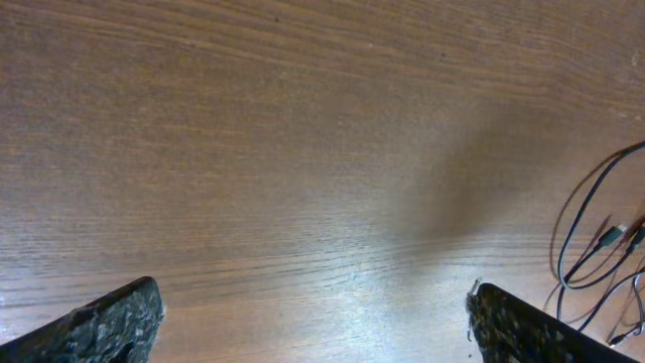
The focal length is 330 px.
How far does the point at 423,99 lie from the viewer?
24.7 cm

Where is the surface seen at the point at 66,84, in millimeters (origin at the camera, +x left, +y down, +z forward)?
(137, -52, 172)

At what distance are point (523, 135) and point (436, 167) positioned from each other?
93 millimetres

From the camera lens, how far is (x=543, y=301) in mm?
398

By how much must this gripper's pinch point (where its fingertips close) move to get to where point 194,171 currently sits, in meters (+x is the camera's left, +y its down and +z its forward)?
(0.082, -0.040, 0.114)

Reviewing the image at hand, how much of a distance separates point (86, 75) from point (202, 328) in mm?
189

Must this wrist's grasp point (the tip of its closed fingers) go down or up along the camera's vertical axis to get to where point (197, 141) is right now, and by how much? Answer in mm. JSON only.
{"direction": "up", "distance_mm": 59}

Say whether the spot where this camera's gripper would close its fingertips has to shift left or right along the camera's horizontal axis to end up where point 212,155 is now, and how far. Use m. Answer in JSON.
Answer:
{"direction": "left", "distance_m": 0.070}

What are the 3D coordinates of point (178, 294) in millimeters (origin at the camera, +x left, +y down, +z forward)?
(104, 81, 234)

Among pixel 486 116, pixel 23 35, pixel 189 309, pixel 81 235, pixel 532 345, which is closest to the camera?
pixel 532 345

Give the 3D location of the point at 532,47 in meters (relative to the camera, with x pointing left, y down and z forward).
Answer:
(-0.170, -0.109, 0.264)

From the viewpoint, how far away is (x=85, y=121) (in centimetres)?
18.0

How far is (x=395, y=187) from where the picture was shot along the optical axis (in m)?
0.265

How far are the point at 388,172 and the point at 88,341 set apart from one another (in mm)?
220

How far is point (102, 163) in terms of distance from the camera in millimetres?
190

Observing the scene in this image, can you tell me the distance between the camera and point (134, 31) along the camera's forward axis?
0.174 meters

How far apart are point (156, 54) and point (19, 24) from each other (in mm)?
60

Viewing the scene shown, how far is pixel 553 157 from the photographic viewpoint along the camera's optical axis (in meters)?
0.317

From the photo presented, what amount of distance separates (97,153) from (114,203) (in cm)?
3.2

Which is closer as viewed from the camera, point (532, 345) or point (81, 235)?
point (532, 345)

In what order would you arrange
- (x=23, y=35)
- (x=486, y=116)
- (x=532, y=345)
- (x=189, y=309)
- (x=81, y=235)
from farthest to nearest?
1. (x=486, y=116)
2. (x=189, y=309)
3. (x=81, y=235)
4. (x=23, y=35)
5. (x=532, y=345)

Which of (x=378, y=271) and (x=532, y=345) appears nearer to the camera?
(x=532, y=345)

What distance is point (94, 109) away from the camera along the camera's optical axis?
0.180 meters

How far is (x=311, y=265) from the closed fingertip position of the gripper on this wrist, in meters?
0.172

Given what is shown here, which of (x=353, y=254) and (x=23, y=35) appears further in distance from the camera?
(x=353, y=254)

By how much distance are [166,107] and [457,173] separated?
0.753 feet

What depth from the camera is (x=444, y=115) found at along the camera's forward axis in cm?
25.7
